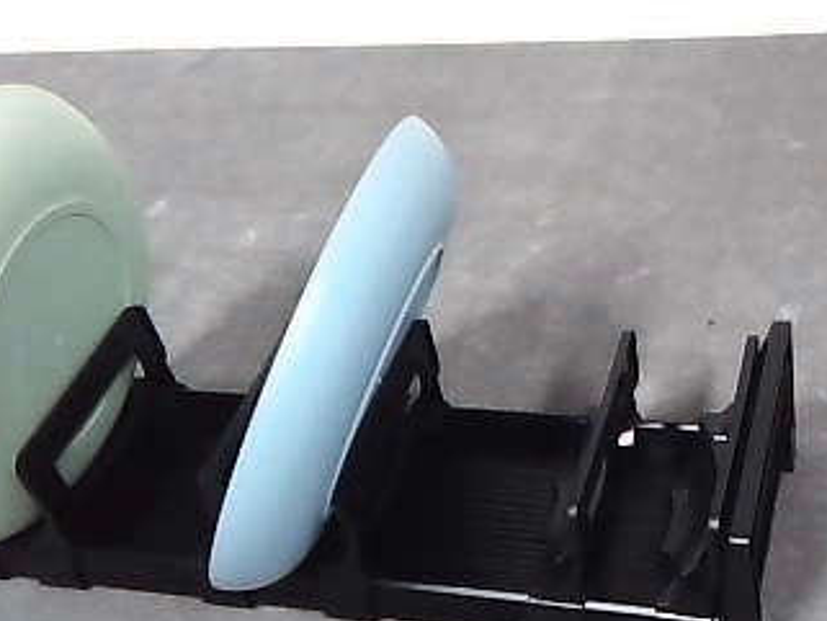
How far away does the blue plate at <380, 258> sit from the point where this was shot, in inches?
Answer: 15.0
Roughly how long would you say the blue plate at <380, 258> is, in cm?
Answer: 17.8
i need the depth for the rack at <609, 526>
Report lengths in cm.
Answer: 50.5
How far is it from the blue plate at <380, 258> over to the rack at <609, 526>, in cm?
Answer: 17.3
